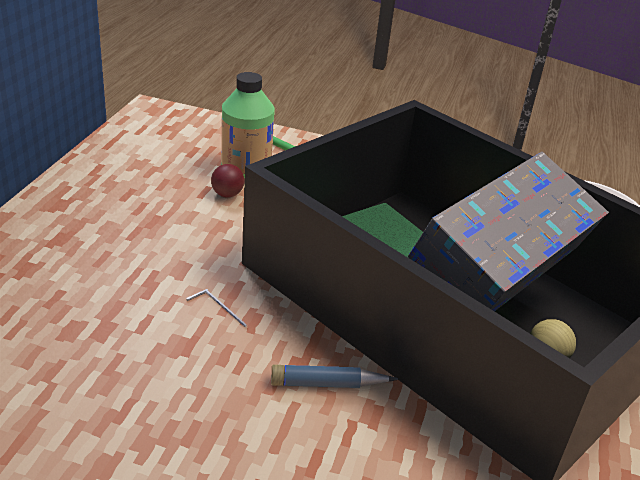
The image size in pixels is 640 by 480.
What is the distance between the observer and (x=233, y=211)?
0.91m

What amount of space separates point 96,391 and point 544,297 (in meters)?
0.46

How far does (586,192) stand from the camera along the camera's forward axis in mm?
755

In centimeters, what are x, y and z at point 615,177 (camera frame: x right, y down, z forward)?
(103.0, -21.8, 271.2)

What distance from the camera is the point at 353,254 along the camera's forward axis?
690 mm

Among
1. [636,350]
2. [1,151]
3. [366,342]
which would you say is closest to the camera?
[636,350]

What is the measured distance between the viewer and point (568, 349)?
28.13 inches

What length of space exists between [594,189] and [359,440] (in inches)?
13.87

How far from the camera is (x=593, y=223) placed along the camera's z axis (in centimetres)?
73.0

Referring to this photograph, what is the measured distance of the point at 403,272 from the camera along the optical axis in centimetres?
65.2

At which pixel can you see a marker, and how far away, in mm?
[325,376], 683 mm

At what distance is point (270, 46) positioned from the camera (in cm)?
340.9

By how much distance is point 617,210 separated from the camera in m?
0.77

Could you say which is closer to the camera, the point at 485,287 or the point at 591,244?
the point at 485,287

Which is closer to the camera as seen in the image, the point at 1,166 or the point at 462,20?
the point at 1,166

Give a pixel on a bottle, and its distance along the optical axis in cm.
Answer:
[247, 123], 91.1 cm

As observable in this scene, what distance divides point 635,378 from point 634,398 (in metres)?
0.05

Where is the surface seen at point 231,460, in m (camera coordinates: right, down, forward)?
(-0.071, 0.176, 0.621)

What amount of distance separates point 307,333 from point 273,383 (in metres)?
0.08
